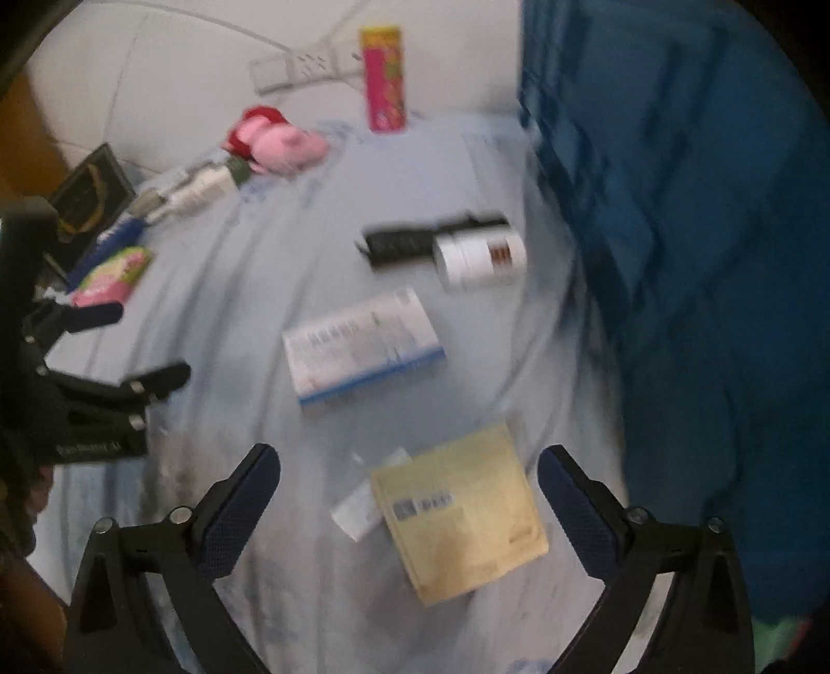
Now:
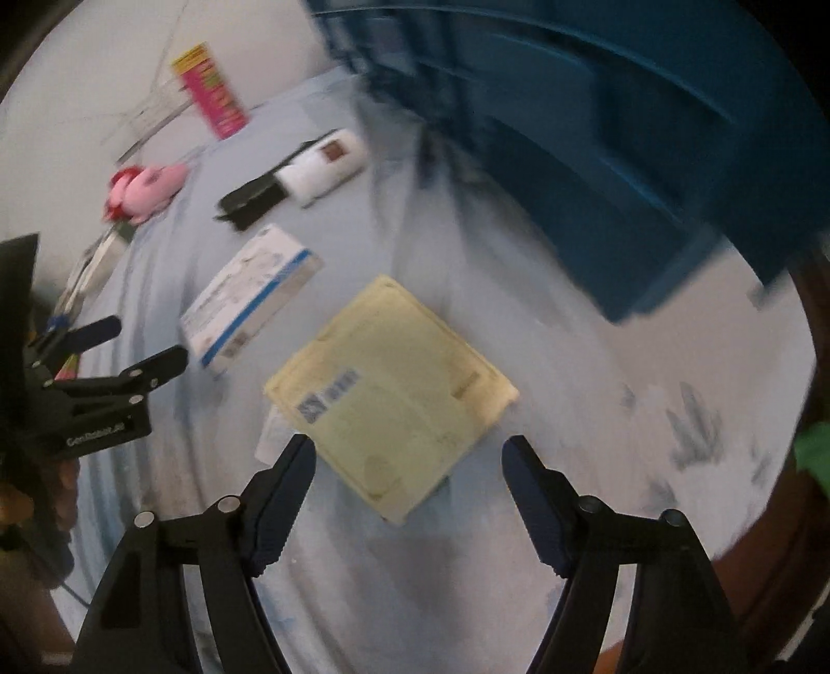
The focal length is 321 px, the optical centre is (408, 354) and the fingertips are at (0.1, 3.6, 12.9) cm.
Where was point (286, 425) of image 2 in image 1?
[372, 507]
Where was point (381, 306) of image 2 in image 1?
[490, 452]
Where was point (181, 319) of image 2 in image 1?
[286, 336]
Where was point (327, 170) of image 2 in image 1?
[486, 270]
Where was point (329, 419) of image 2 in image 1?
[414, 522]
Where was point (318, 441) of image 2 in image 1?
[398, 534]
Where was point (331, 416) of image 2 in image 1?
[417, 520]
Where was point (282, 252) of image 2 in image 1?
[417, 336]
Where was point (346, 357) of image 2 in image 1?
[448, 481]
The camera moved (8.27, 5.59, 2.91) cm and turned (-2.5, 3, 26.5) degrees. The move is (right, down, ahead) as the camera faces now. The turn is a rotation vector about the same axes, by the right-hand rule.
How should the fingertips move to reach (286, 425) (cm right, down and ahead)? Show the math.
Same point in image 1: (372, 507)
Lens distortion: too large to triangulate
Depth by eye ≈ 17.6 cm
Right of the camera ≈ -7.2 cm
Down from the camera ≈ 4.2 cm
From the fingertips = (right, down, depth) − fingertips = (-7.2, 4.2, 17.6) − (0.1, 3.6, 12.9) = (-7.3, 0.6, 4.7) cm
Between the fingers? no
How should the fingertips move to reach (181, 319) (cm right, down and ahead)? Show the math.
Same point in image 1: (286, 336)
Lens distortion: too large to triangulate
Depth by eye ≈ 23.0 cm
Right of the camera ≈ -20.1 cm
Down from the camera ≈ -3.1 cm
From the fingertips = (right, down, depth) − fingertips = (-20.1, -3.1, 23.0) − (0.1, 3.6, 12.9) = (-20.2, -6.7, 10.1) cm
Between the fingers? no
